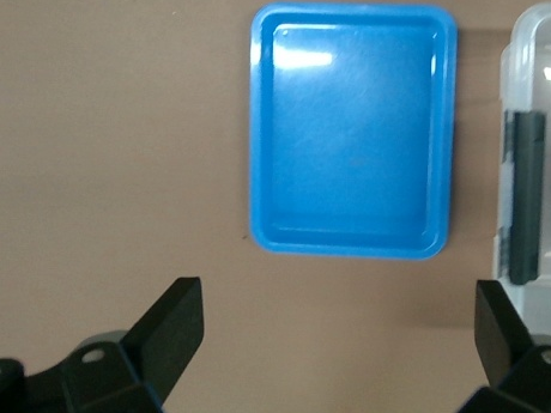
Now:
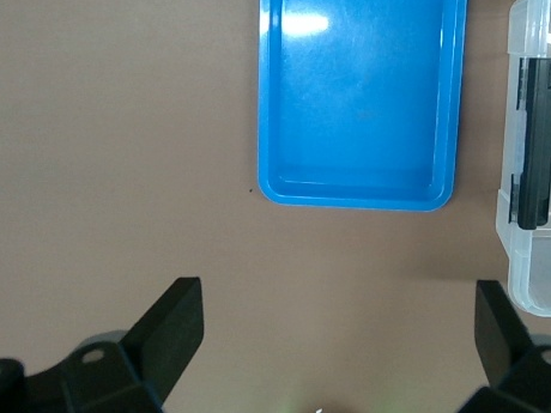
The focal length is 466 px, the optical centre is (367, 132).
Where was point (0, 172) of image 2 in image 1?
out of view
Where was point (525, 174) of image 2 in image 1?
[514, 227]
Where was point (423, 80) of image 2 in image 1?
[415, 127]
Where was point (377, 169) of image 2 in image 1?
[370, 216]
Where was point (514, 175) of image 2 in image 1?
[503, 228]
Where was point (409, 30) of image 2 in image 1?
[399, 77]
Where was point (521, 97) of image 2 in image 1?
[508, 149]
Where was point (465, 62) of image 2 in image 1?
[457, 108]
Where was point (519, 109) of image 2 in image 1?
[506, 161]
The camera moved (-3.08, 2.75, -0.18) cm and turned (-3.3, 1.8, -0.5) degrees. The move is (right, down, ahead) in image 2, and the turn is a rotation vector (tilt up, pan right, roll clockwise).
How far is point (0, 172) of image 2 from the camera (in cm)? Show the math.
Same point in image 1: out of view, so can't triangulate
Depth by eye ≈ 65.7 cm
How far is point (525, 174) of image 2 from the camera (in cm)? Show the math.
Same point in image 1: (514, 227)
Lens distortion: small
Corrected for the turn = (514, 227) rotated by (3.3, -1.8, 0.5) degrees = (496, 200)
Disparity in x = 496 − 525 = -29 px
Pixels from centre = 496 − 367 = 129 px
Depth = (focal length × move right − pixels from centre × move ahead) ÷ disparity = (466 × (-3.08) − 129 × (-0.18)) ÷ (-29) = (-1435.28 − (-23.22)) ÷ (-29) = -1412.06 ÷ (-29) = 48.7 cm
